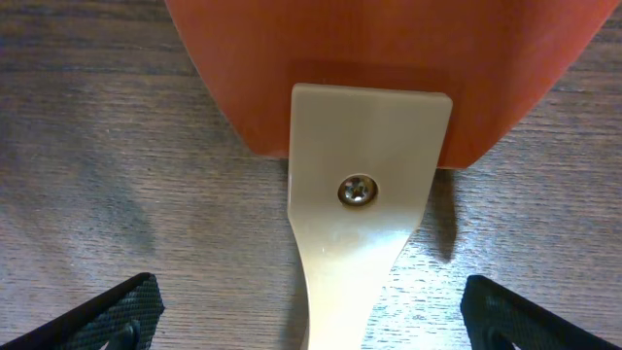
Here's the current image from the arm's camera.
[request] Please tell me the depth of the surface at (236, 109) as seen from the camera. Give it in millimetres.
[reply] It's roughly 70 mm from the lens.
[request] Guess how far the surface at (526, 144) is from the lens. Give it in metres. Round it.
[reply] Around 0.09 m.
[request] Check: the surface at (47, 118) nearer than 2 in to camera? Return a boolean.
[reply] false
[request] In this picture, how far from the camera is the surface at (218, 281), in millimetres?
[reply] About 111 mm from the camera.
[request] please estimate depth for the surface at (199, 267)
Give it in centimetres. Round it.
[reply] Maybe 11 cm.
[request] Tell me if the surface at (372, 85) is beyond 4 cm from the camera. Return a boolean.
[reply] true
